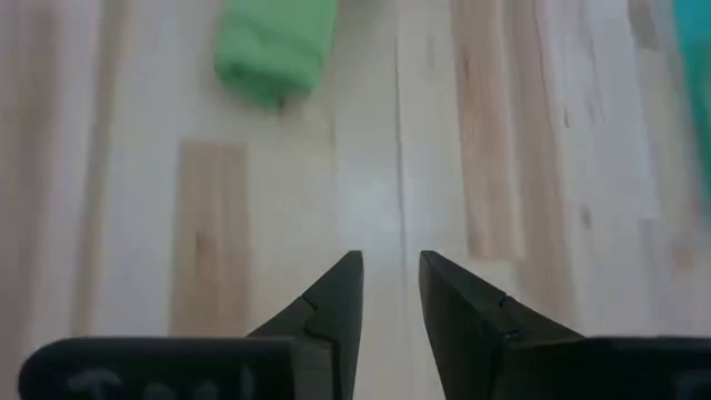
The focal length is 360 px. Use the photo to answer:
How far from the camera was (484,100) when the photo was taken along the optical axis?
0.255m

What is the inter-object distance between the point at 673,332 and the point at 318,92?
319mm

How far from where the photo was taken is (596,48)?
0.294m

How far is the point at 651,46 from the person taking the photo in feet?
1.027

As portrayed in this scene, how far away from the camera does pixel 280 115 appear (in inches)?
8.40

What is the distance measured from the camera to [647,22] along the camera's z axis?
31.6 cm

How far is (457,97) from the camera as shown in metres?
0.249

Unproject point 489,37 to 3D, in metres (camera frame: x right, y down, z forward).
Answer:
(0.098, -0.121, 0.265)

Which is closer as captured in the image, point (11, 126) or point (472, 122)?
point (11, 126)

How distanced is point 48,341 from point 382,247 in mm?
173

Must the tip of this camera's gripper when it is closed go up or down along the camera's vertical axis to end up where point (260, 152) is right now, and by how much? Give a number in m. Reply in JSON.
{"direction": "up", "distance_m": 0.047}

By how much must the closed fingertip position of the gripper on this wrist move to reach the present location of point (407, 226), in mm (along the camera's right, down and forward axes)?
(21, -3, 116)

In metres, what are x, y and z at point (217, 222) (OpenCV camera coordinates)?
(-0.076, 0.011, 0.196)

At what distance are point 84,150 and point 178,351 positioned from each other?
7.73 inches

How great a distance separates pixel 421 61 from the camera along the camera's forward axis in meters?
0.244

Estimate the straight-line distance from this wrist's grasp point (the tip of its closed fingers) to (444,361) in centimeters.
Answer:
3.3

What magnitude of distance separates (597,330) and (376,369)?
0.167 m

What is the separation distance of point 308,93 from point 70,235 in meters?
0.145

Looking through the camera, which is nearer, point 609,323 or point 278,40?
point 278,40

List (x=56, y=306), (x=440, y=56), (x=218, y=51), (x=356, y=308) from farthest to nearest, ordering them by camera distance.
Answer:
(x=440, y=56) > (x=218, y=51) > (x=56, y=306) > (x=356, y=308)

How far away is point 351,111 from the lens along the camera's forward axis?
0.225m

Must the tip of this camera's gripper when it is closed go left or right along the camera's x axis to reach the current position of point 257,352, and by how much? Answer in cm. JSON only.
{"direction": "left", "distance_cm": 2.0}

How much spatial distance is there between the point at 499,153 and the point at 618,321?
15.2 cm

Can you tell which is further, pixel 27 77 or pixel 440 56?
pixel 440 56

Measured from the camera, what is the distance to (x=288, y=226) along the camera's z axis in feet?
0.675

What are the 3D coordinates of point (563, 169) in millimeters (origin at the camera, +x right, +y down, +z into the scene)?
(154, -24, 266)

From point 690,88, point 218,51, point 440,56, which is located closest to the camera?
point 218,51
